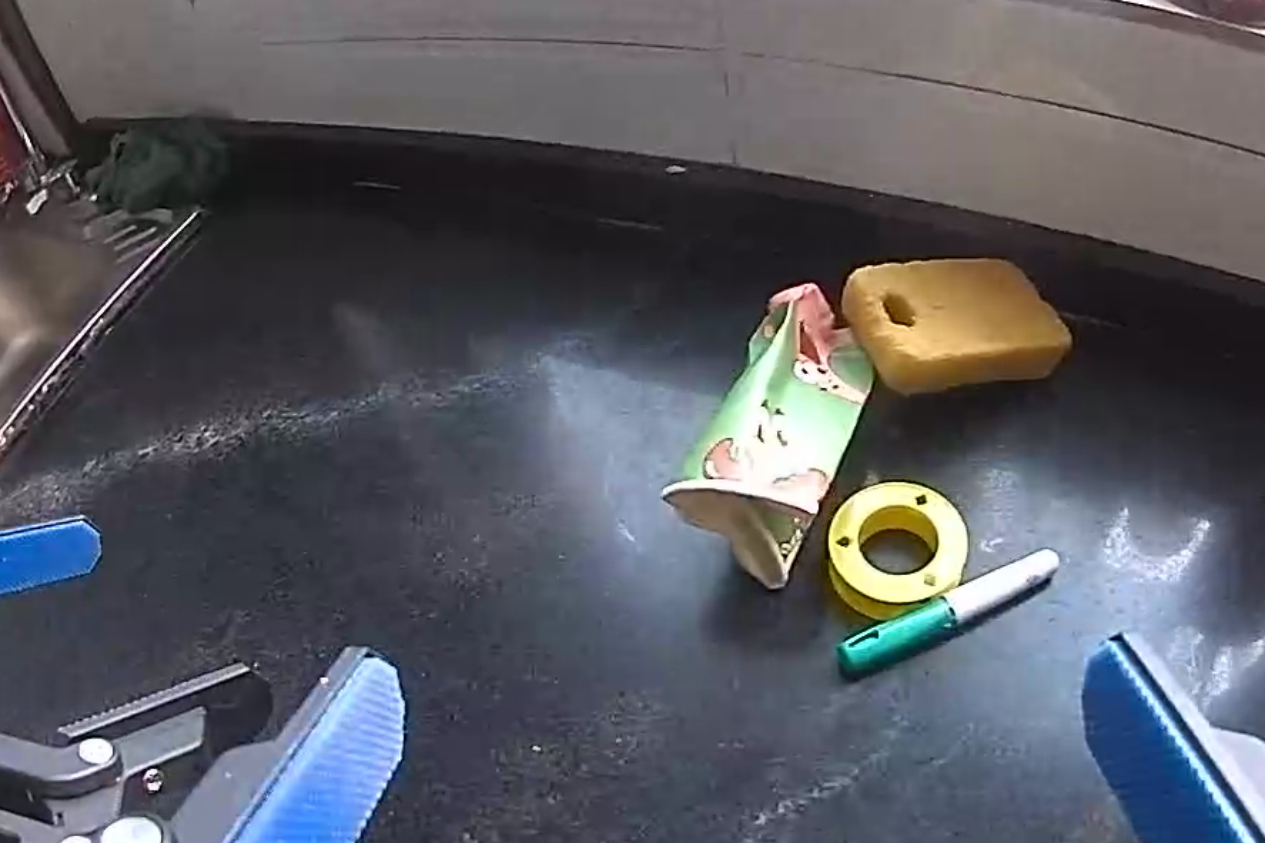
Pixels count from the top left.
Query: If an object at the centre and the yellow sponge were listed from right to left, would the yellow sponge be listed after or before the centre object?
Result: before
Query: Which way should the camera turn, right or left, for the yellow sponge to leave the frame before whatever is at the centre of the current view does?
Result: left
